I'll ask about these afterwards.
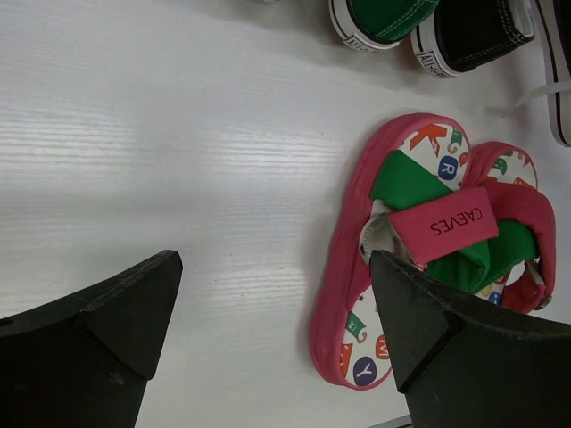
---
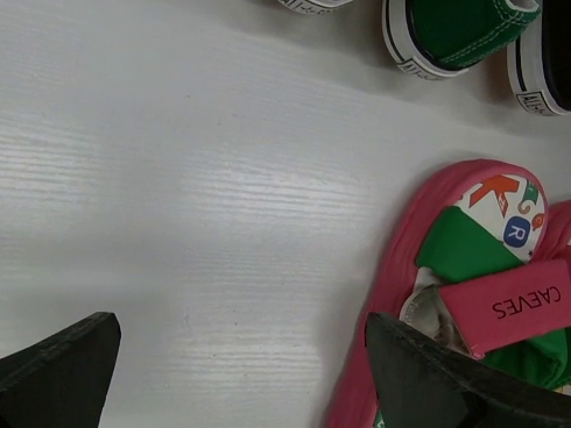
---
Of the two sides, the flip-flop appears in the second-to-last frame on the right.
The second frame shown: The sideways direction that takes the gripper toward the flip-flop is right.
